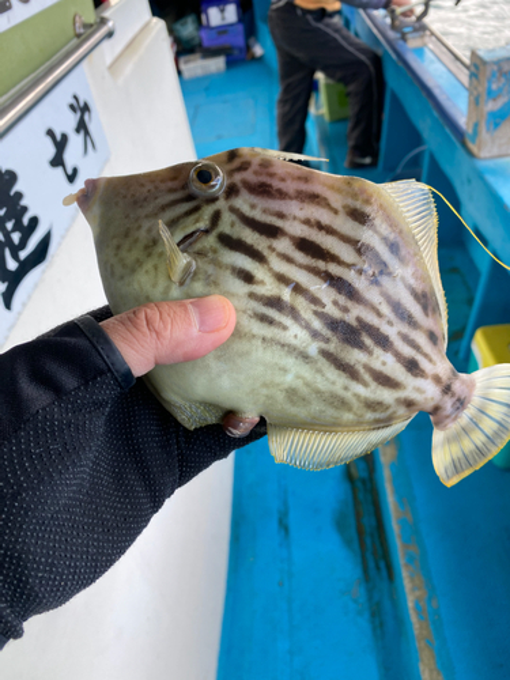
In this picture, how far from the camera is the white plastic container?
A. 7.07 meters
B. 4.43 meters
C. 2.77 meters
B.
